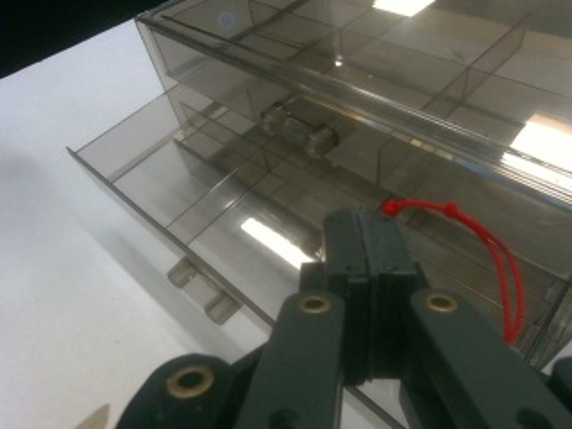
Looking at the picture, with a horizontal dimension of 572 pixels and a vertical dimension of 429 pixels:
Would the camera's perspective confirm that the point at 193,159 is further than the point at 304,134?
Yes

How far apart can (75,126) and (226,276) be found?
8.49 inches

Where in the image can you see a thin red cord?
(508, 272)

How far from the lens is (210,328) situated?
203 millimetres

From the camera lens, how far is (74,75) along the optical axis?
1.306 feet

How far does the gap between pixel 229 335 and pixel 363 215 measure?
0.118 metres

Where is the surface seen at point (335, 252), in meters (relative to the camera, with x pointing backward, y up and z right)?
(-0.087, -0.009, 0.011)

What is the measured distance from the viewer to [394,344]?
0.259 feet

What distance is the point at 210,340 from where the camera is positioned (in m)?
0.198

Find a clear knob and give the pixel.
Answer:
[301, 133]

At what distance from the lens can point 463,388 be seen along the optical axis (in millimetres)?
49

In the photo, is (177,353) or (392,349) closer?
(392,349)

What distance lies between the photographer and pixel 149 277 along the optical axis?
229mm

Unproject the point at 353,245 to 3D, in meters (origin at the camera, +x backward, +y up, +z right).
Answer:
(-0.089, -0.007, 0.016)

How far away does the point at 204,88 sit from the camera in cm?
19.9

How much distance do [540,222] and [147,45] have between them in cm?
20.7

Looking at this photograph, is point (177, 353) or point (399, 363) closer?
point (399, 363)

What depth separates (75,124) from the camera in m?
0.343
